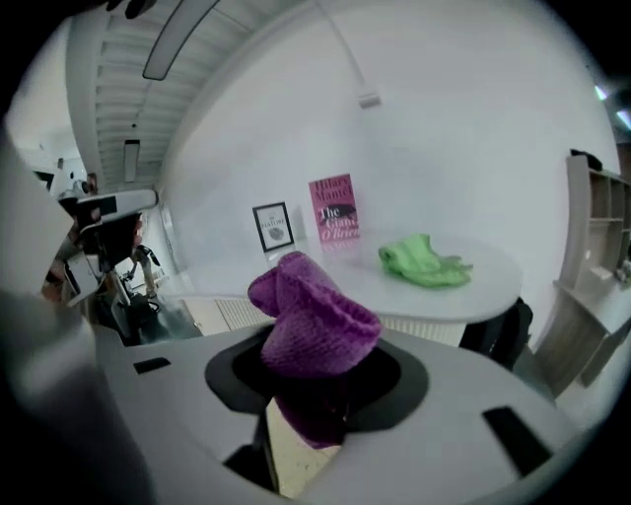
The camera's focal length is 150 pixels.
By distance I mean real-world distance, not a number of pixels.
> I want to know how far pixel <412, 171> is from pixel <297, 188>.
About 526 mm
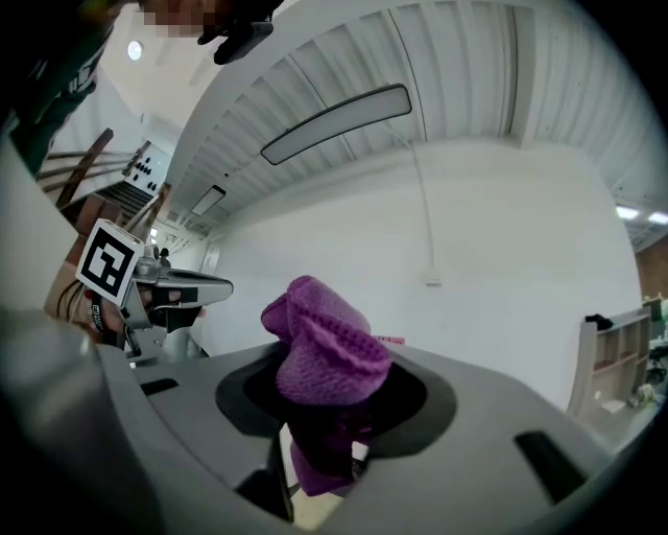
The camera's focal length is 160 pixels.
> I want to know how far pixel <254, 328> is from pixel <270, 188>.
About 1849 mm
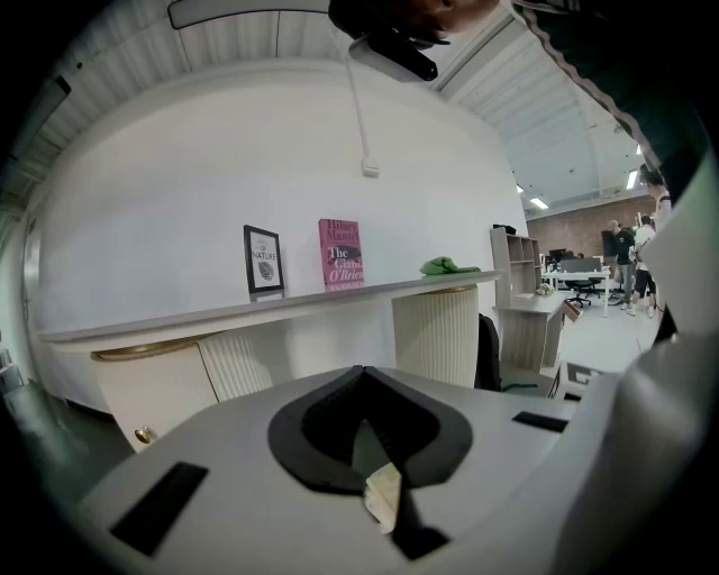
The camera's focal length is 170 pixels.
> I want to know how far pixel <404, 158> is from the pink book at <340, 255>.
About 761 mm
